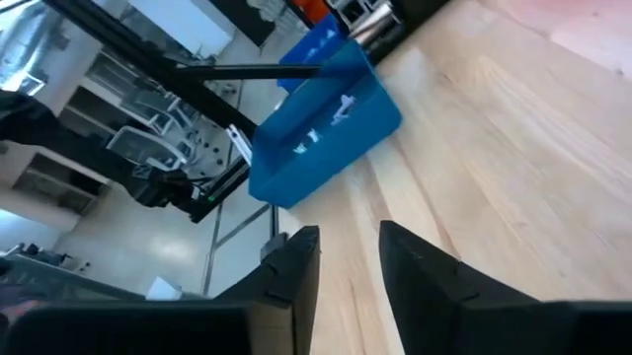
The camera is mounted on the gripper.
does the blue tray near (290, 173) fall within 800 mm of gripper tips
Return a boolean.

true

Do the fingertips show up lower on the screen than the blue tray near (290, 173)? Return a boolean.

true

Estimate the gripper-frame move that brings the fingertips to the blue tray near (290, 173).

left 49 mm, then down 97 mm, then forward 341 mm

